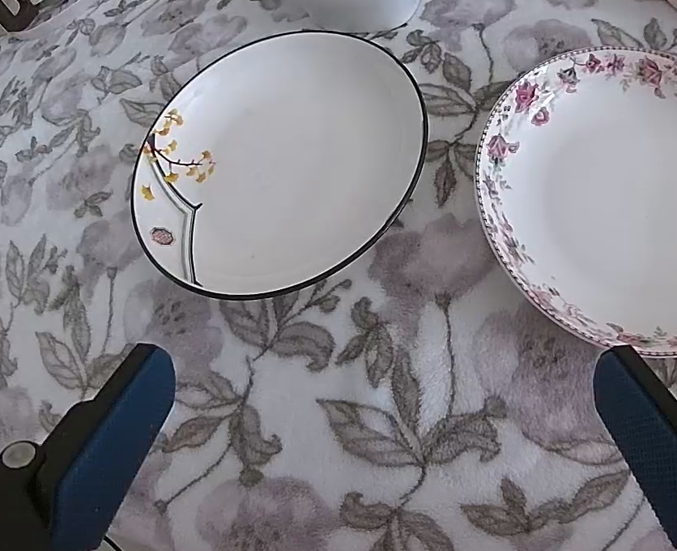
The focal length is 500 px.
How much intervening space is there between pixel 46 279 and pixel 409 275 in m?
0.260

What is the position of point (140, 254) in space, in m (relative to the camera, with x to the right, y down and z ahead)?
(-0.128, -0.011, 0.304)

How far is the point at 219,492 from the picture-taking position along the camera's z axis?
0.771ft

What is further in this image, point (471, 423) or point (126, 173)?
point (126, 173)

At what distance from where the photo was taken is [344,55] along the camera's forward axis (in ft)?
0.954

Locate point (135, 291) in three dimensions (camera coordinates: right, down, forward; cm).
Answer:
(-12.7, 1.3, 29.4)

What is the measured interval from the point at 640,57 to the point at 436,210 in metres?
0.153

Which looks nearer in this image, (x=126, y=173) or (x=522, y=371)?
(x=522, y=371)

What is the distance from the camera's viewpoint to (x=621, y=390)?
3.47 inches

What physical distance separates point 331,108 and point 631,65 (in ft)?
0.619

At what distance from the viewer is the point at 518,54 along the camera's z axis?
27.9 centimetres

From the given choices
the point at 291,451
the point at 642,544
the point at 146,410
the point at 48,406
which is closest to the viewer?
the point at 146,410

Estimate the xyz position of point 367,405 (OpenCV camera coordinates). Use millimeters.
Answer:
(13, 62, 232)

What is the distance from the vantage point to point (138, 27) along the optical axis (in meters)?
0.410

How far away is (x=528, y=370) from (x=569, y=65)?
6.71 inches

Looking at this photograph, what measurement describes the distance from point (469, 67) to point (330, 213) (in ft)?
0.425

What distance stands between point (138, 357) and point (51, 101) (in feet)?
1.411

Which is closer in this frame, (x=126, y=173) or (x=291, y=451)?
(x=291, y=451)

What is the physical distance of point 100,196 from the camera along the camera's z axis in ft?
1.096

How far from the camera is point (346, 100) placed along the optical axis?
0.989 feet

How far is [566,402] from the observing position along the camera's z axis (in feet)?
0.677

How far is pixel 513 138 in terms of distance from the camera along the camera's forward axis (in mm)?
247

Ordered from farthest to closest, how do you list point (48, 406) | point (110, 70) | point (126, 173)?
point (110, 70) → point (126, 173) → point (48, 406)
